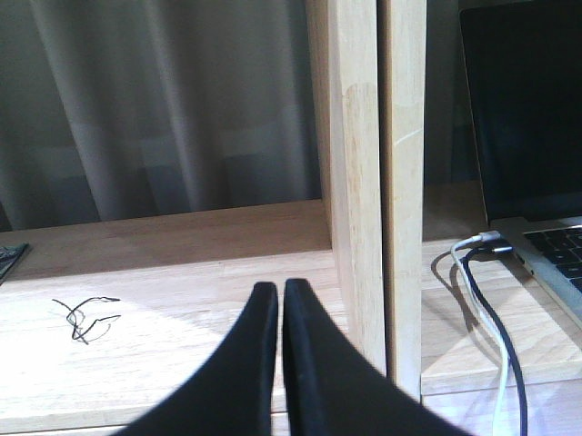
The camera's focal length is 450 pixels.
(1) I'd like to know how much farther the laptop at column 527, row 117 is than point column 404, row 222 from where the camera is. A rough figure will do.
Solution: 0.20 m.
(2) I'd like to know how much farther point column 252, row 267 is than point column 219, row 377 from where the camera is. A rough figure will do.
Solution: 0.38 m.
(3) I'd like to know how much farther point column 99, row 88 is than point column 178, row 292 from where the camera is. A rough figure will do.
Solution: 0.16 m.
(4) I'd like to know how much farther point column 202, row 223 is than point column 509, row 270 from where the camera is. A rough figure will do.
Solution: 0.16 m.
(5) how far point column 404, row 222 from the laptop at column 527, row 117
A rough figure will do.
Solution: 0.29 m.
